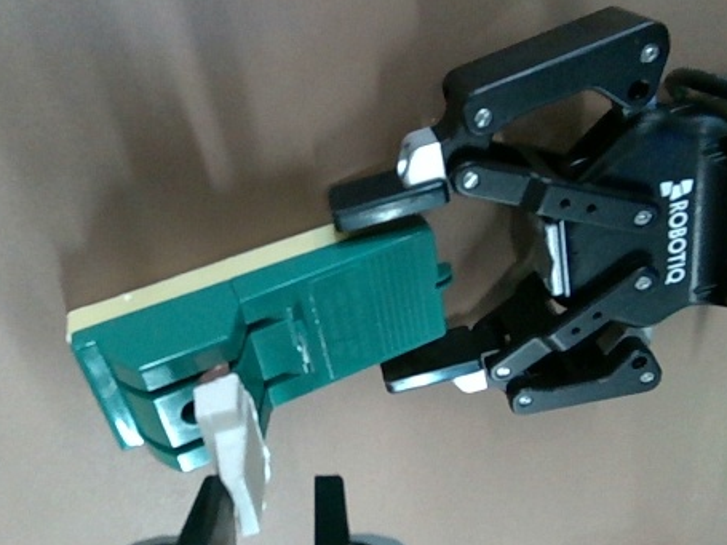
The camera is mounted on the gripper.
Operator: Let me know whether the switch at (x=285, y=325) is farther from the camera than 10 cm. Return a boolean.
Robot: true
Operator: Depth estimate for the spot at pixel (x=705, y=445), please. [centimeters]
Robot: Looks like 36.4 cm.
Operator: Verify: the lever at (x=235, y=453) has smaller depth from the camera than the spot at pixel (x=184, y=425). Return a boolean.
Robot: true
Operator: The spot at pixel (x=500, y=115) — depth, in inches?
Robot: Roughly 7.1 in.
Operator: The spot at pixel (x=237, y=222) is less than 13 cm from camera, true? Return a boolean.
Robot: false
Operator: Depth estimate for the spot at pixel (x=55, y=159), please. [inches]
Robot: I'd say 6.9 in.
